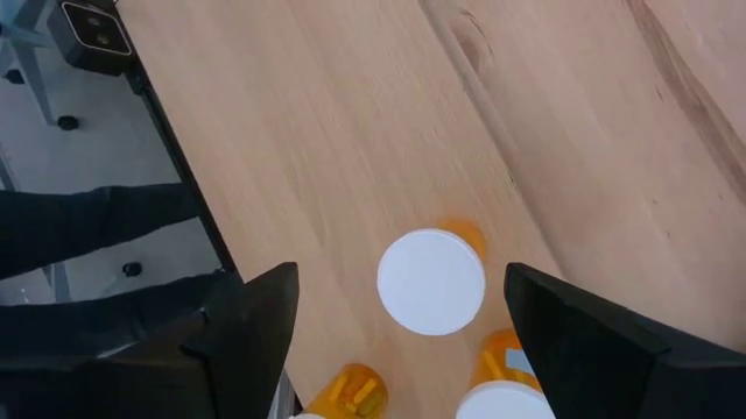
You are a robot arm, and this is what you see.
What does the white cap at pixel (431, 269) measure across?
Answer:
4.4 centimeters.
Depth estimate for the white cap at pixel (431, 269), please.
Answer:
15.5 centimeters.
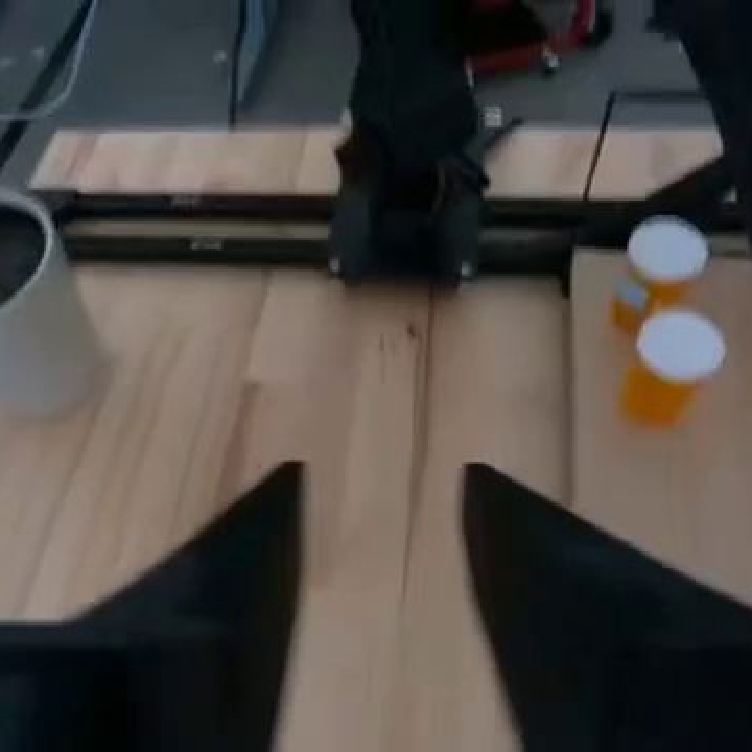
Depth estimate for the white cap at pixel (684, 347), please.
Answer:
38.3 centimeters.
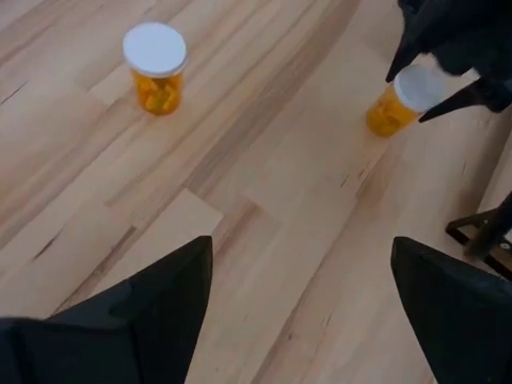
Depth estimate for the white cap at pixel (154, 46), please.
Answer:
25.7 centimeters.
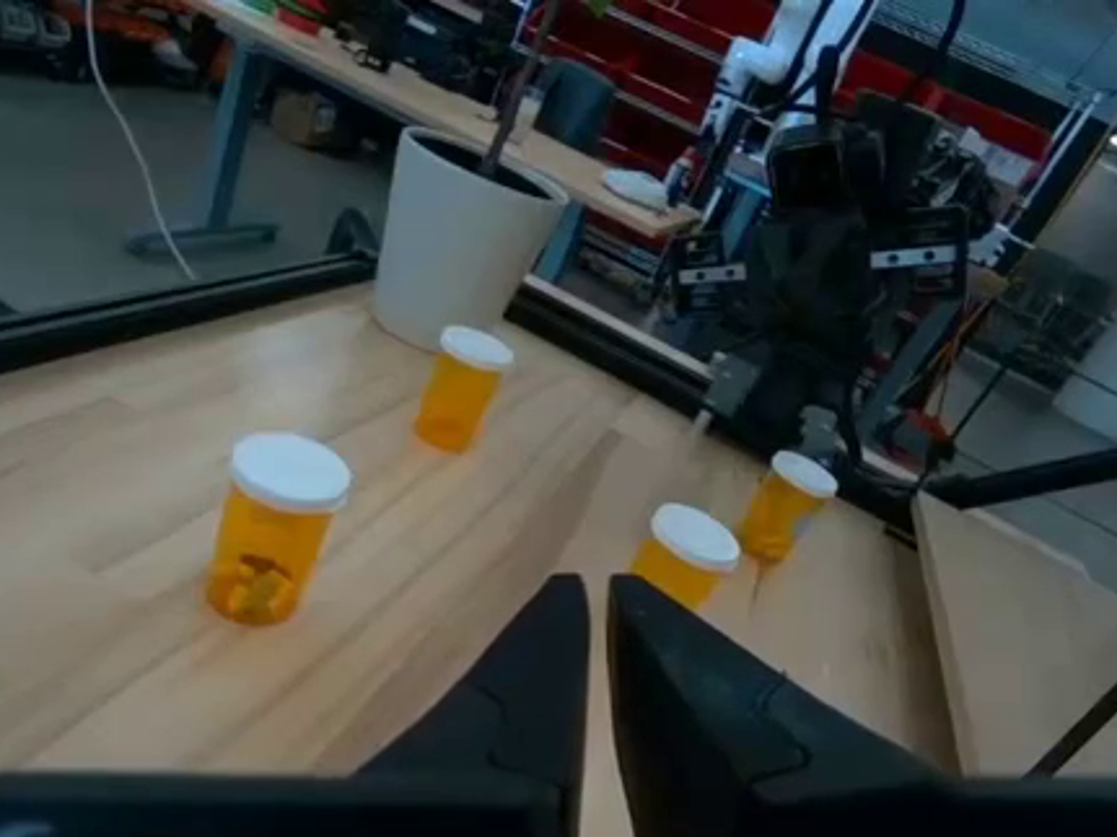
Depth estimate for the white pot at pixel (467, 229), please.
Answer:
59.5 centimeters.
